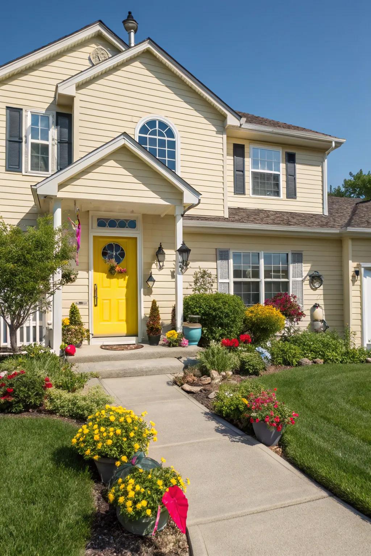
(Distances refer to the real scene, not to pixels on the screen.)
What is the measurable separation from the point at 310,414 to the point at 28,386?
155 inches

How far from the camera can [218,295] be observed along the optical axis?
30.4 ft

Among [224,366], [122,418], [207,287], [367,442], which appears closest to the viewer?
[122,418]

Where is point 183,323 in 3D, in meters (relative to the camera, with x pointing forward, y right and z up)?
(8.96, -0.06, -1.06)

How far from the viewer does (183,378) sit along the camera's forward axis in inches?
268

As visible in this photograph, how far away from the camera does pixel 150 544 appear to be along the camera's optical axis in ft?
9.11

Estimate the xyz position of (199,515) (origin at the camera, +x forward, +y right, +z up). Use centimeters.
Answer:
(310, 11, -193)

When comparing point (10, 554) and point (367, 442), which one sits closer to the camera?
point (10, 554)

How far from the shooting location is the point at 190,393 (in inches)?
250

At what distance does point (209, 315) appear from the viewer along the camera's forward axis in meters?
9.02

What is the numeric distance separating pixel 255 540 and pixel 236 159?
10.5 metres

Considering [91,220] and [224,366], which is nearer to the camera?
[224,366]

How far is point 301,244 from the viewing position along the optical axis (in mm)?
11586

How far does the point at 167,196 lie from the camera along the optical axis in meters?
8.60

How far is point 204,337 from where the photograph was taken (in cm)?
914

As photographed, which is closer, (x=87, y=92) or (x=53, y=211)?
(x=53, y=211)

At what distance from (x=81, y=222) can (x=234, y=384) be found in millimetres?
5301

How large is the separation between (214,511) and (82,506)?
42.2 inches

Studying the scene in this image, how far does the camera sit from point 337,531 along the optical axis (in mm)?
2932

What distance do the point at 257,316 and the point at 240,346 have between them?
3.58ft

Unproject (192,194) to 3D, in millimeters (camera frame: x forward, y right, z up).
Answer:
(8719, 169, 1897)

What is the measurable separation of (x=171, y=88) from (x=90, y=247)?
17.3 ft

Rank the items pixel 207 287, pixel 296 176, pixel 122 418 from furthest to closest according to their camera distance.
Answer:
pixel 296 176 → pixel 207 287 → pixel 122 418
